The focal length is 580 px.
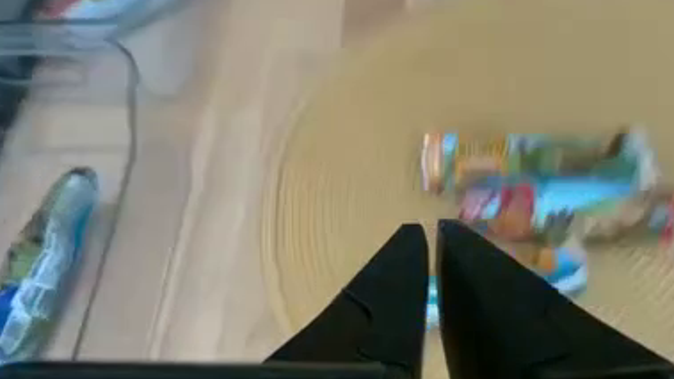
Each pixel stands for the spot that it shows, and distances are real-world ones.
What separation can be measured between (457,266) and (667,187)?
0.315 m

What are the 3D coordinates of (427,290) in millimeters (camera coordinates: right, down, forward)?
(12, 13, 78)

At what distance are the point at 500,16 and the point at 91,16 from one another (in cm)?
31.7

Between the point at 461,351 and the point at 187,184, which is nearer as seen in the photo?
the point at 461,351

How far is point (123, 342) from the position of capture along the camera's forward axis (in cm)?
36.8

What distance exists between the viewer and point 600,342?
6.0cm

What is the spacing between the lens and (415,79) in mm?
415

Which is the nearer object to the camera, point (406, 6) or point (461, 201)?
point (461, 201)

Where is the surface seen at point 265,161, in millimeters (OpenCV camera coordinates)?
(-49, -20, 406)

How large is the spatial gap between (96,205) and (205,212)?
78 millimetres

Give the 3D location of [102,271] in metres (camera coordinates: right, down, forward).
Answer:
(-0.152, 0.052, 0.390)

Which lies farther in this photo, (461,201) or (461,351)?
(461,201)

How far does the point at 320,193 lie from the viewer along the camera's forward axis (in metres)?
0.389

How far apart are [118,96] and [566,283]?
347 mm

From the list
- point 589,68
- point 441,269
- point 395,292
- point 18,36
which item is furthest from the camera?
point 589,68

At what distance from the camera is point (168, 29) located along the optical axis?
18.57 inches

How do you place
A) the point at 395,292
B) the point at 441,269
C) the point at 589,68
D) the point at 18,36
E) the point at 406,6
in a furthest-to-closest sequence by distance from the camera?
the point at 406,6, the point at 589,68, the point at 18,36, the point at 441,269, the point at 395,292

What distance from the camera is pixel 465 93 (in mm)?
403

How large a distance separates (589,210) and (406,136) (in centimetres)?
13.0

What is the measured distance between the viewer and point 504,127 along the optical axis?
1.268ft

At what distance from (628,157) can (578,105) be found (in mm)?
54

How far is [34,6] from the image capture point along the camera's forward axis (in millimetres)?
471

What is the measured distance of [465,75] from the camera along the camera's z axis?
16.11 inches
